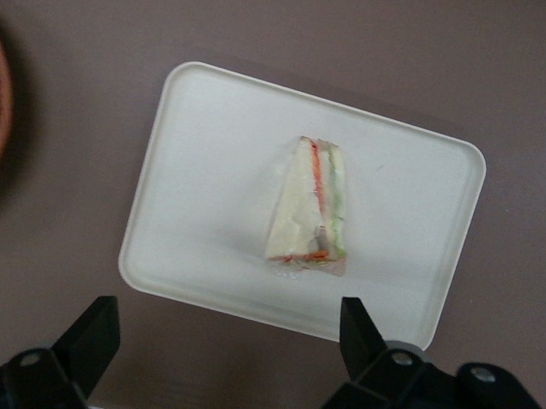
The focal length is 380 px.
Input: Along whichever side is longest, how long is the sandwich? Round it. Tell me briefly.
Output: My estimate is 0.15 m.
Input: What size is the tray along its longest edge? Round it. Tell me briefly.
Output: Probably 0.38 m.
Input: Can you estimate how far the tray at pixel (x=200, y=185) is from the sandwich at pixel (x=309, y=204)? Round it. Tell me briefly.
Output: roughly 0.13 m
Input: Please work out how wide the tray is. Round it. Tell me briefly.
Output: Around 0.27 m, I'd say.
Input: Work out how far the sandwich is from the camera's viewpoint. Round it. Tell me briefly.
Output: The camera is 0.42 m from the sandwich.
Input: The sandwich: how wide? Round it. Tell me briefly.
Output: It measures about 0.08 m.
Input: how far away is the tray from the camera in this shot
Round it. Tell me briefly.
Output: 0.43 m from the camera.
